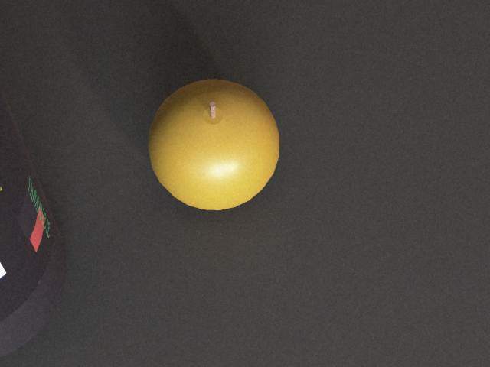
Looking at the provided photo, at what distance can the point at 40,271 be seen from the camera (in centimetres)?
42.4

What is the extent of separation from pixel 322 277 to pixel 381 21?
0.144m

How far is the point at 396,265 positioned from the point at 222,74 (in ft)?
0.427

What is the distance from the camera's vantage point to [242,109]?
44.9cm

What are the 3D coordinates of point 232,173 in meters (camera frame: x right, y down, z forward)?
(-0.005, -0.004, 0.446)

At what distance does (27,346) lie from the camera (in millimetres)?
459

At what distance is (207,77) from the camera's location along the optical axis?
1.697ft

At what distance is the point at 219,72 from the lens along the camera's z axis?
51.9 cm

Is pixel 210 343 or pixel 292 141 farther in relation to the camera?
pixel 292 141

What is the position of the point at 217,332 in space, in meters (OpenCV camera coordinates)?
(-0.013, 0.067, 0.462)

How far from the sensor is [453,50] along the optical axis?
52.6 cm

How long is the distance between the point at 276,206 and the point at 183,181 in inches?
2.28

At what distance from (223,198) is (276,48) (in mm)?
106

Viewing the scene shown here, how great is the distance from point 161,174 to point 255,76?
0.292ft

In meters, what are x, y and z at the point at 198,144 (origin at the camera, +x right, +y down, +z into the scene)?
(-0.020, -0.017, 0.443)

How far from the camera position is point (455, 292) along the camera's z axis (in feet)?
1.547

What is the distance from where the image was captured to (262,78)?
0.517 meters

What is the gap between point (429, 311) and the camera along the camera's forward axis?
1.534 feet

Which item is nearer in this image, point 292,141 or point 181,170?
point 181,170

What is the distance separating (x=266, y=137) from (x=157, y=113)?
5.1 cm
